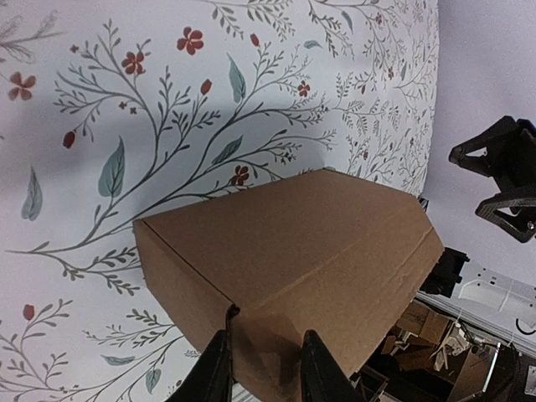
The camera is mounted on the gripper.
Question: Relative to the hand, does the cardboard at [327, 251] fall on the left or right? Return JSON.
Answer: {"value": "right"}

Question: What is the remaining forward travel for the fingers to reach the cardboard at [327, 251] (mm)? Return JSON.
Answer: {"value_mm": 43}

